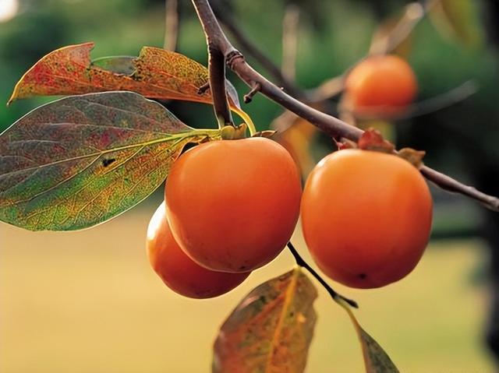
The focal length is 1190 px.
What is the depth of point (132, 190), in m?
0.63
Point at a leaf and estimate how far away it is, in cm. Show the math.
Location: (118, 75)
Edges: (26, 72), (235, 89)
Size in pixels = √((235 - 26)² + (89 - 72)²) = 210 px
Real size ≈ 11.7 cm
Depth = focal length × real size / size in pixels = 1190 × 11.7 / 210 = 66.3 cm
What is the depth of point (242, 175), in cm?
60.3
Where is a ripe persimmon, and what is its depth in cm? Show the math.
Location: (366, 217)
Edges: (354, 150), (379, 286)
Size in pixels = √((379 - 354)² + (286 - 150)²) = 138 px
Real size ≈ 6.8 cm
Depth = focal length × real size / size in pixels = 1190 × 6.8 / 138 = 58.6 cm
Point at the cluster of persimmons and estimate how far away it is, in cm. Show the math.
Location: (270, 200)
Edges: (146, 244), (415, 170)
Size in pixels = √((415 - 146)² + (244 - 170)²) = 279 px
Real size ≈ 14.2 cm
Depth = focal length × real size / size in pixels = 1190 × 14.2 / 279 = 60.6 cm
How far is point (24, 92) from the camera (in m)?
0.67
